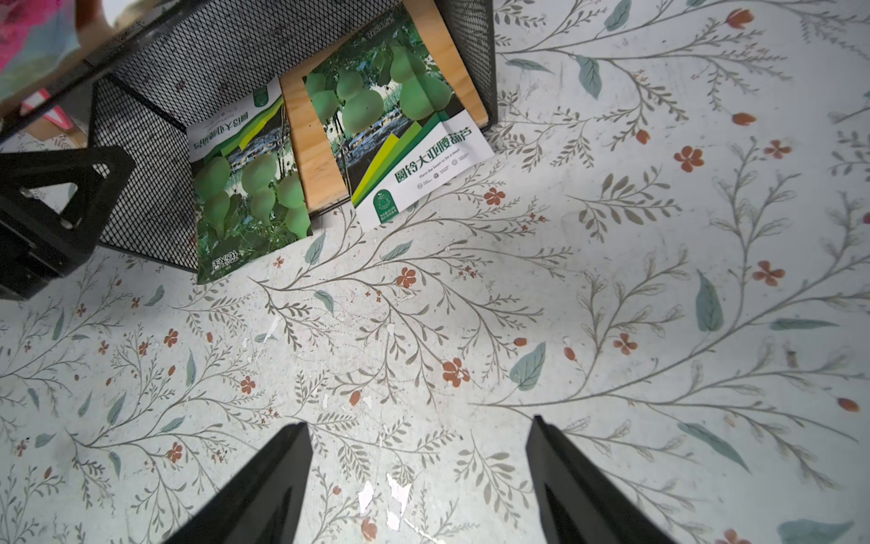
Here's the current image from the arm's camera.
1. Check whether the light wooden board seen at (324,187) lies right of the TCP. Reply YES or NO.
NO
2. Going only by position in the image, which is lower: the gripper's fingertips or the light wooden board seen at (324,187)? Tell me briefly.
In the image, the gripper's fingertips appear lower than the light wooden board seen at (324,187).
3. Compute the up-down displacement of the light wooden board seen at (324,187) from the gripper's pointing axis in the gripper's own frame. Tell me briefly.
Moving 2.6 centimetres up aligns it.
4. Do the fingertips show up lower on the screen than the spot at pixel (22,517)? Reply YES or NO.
NO.
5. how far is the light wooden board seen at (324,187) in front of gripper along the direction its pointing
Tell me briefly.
20.8 centimetres in the pointing direction.
